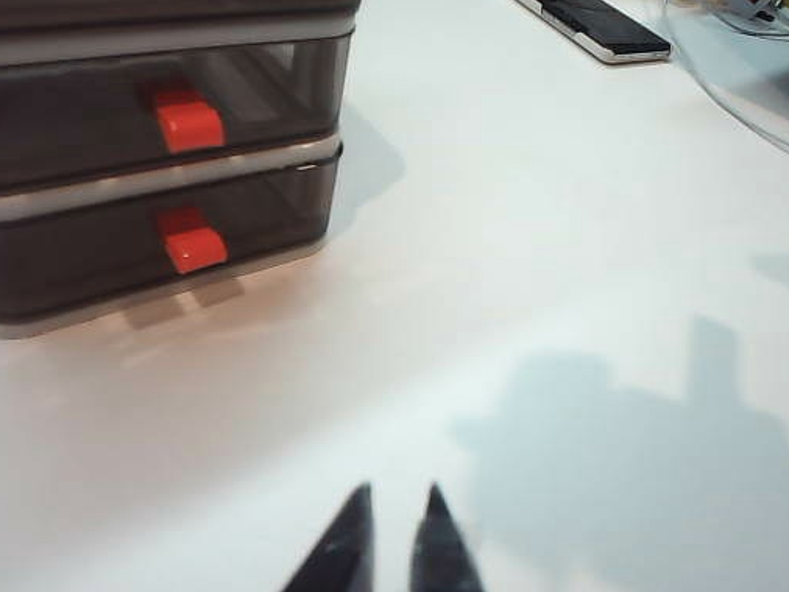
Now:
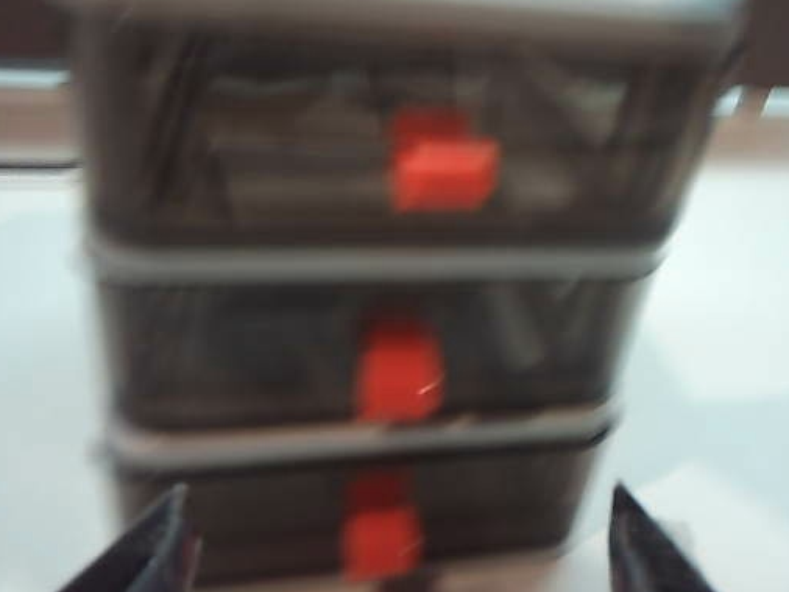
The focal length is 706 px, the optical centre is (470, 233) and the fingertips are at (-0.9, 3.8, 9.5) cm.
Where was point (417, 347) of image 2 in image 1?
[194, 100]
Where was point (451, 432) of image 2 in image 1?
[234, 161]
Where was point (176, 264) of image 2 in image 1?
out of view
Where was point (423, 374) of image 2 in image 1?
[204, 119]
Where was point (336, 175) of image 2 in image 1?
out of view
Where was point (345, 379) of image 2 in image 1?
[141, 134]
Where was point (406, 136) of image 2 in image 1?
out of view
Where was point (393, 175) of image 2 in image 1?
out of view
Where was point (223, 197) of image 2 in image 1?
out of view
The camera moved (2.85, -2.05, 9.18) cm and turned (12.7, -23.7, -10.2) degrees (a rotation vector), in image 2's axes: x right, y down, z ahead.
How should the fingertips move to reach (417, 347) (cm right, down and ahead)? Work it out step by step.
In image 1: (194, 100)
Lens distortion: small
Without the rotation = (194, 100) rotated by (-12.7, 23.7, 10.2) degrees = (513, 245)
Disparity in y = 245 - 347 = -102 px
Pixels from centre = 245 - 233 = 12 px
Depth = (focal length * move down - pixels from centre * move ahead) / disparity = (706 * (-2.05) - 12 * 9.18) / (-102) = (-1447.3 - 110.16) / (-102) = -1557.46 / (-102) = 15.3 cm
Right of the camera = (x - centre x) * depth / focal length = (417 - 470) * 15.3 / 706 = -1.1 cm
Down from the camera = (y - centre y) * depth / focal length = (347 - 233) * 15.3 / 706 = 2.5 cm
From the fingertips = (right, down, depth) - fingertips = (-1.1, 2.5, 15.3) - (-0.9, 3.8, 9.5) = (-0.2, -1.3, 5.8) cm
Would closing now pinch that exact spot? no
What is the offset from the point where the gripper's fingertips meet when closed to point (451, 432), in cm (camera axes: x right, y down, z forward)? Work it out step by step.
In image 1: (234, 161)
Lens distortion: small
Without the rotation = (234, 161) rotated by (-12.7, 23.7, 10.2) degrees = (536, 306)
Disparity in y = 306 - 432 = -126 px
Pixels from centre = 306 - 233 = 73 px
Depth = (focal length * move down - pixels from centre * move ahead) / disparity = (706 * (-2.05) - 73 * 9.18) / (-126) = (-1447.3 - 670.14) / (-126) = -2117.44 / (-126) = 16.8 cm
Right of the camera = (x - centre x) * depth / focal length = (451 - 470) * 16.8 / 706 = -0.5 cm
Down from the camera = (y - centre y) * depth / focal length = (432 - 233) * 16.8 / 706 = 4.7 cm
From the fingertips = (right, down, depth) - fingertips = (-0.5, 4.7, 16.8) - (-0.9, 3.8, 9.5) = (0.4, 0.9, 7.3) cm
Would closing now pinch that exact spot? no
